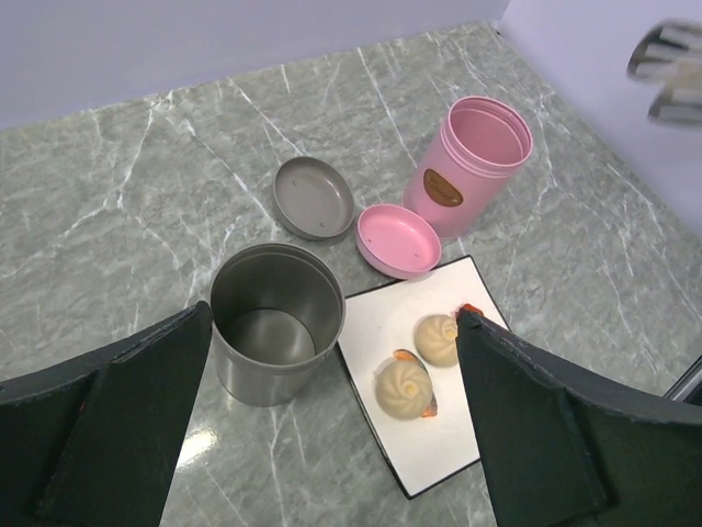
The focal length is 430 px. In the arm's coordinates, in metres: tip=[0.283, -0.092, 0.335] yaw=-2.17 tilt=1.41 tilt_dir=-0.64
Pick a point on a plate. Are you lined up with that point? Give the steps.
Plate: pixel (439, 440)
Spot straight below the gripper: (272, 442)
Gap right in the picture ≈ 0.173 m
Gap up in the picture ≈ 0.008 m
Picture right, in the arm's axes = (cos(yaw), sin(yaw)) = (cos(-2.17), sin(-2.17)) = (-0.564, -0.826)
Picture up, in the arm's axes = (-sin(yaw), cos(yaw)) = (0.826, -0.564)
Move = gap right * picture right + gap up * picture up = 0.173 * (-0.564, -0.826) + 0.008 * (0.826, -0.564) = (-0.091, -0.147) m
Target = tip + move = (0.283, -0.092) + (-0.091, -0.147) = (0.192, -0.239) m
Length of the move = sqrt((-0.091)^2 + (-0.147)^2) = 0.173 m
Lined up (within 0.02 m)? 0.173 >= 0.02, so no
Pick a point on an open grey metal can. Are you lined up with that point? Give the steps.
Open grey metal can: pixel (275, 318)
Spot straight below the gripper: (272, 442)
Gap right in the picture ≈ -0.009 m
Gap up in the picture ≈ 0.128 m
Picture right, in the arm's axes = (cos(yaw), sin(yaw)) = (cos(-2.17), sin(-2.17)) = (-0.564, -0.826)
Picture up, in the arm's axes = (-sin(yaw), cos(yaw)) = (0.826, -0.564)
Move = gap right * picture right + gap up * picture up = -0.009 * (-0.564, -0.826) + 0.128 * (0.826, -0.564) = (0.111, -0.065) m
Target = tip + move = (0.283, -0.092) + (0.111, -0.065) = (0.394, -0.157) m
Length of the move = sqrt(0.111^2 + (-0.065)^2) = 0.129 m
Lined up (within 0.02 m)? 0.129 >= 0.02, so no
